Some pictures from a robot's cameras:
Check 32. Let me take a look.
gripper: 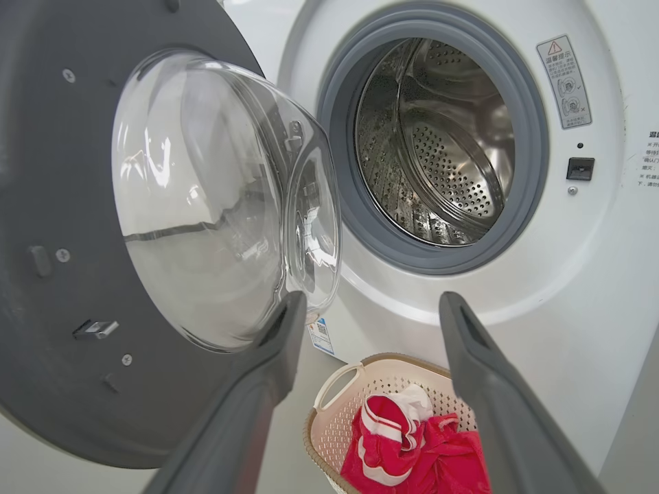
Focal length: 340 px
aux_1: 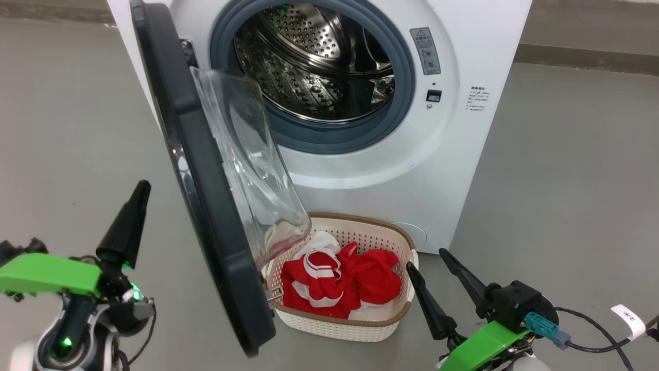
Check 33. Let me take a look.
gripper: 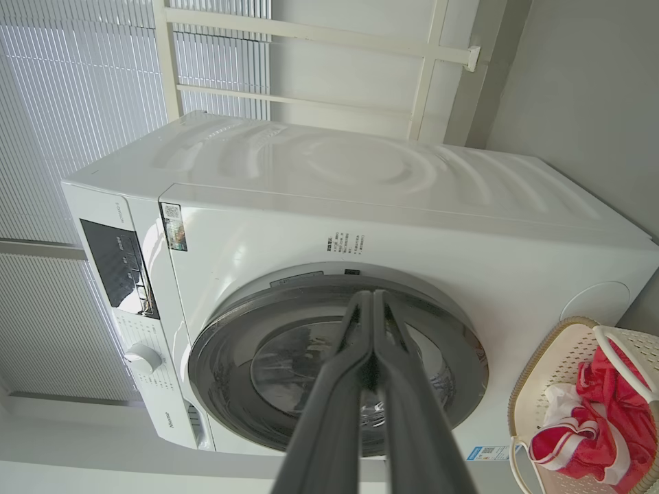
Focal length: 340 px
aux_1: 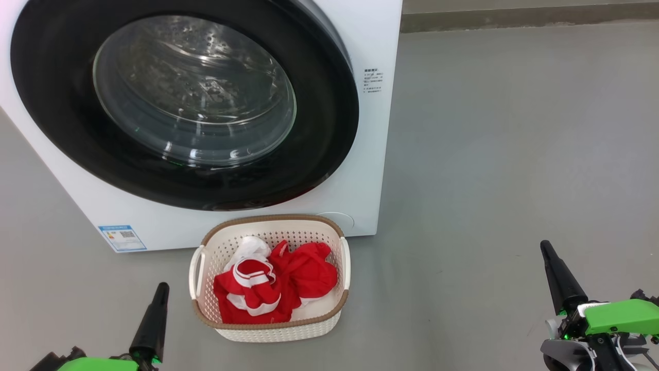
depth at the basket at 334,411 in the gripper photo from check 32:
52.1 centimetres
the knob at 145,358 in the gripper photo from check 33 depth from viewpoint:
58.0 centimetres
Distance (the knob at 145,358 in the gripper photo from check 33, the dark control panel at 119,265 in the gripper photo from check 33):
18.1 centimetres
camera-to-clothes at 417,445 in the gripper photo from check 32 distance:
45.1 centimetres
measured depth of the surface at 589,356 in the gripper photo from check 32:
35.2 centimetres
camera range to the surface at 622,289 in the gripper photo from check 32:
30.5 centimetres
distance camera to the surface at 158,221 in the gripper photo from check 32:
21.2 centimetres
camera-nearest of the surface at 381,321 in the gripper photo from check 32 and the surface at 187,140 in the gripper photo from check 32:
the surface at 187,140 in the gripper photo from check 32
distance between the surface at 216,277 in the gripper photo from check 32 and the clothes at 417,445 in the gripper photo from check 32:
38.2 centimetres
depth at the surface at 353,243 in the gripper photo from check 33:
43.6 centimetres
